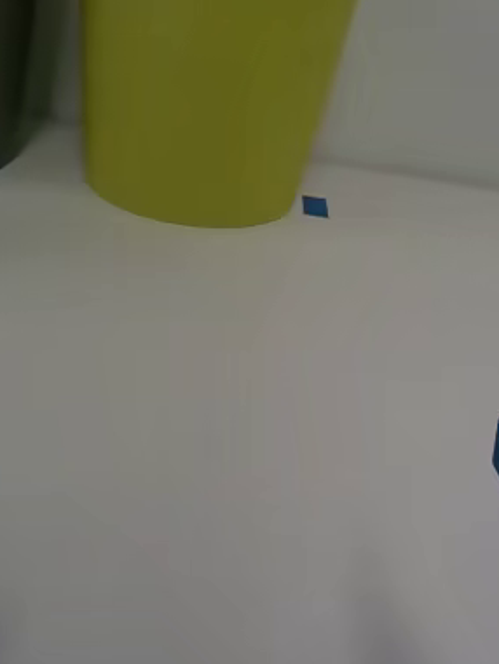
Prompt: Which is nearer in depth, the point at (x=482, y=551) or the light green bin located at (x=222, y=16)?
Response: point at (x=482, y=551)

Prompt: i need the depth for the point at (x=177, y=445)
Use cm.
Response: 27.7

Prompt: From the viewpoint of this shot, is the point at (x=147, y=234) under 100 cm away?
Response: yes

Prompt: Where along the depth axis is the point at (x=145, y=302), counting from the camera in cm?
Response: 35.9

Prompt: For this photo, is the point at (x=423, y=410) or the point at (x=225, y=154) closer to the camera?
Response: point at (x=423, y=410)

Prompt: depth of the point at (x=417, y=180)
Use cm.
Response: 60.2

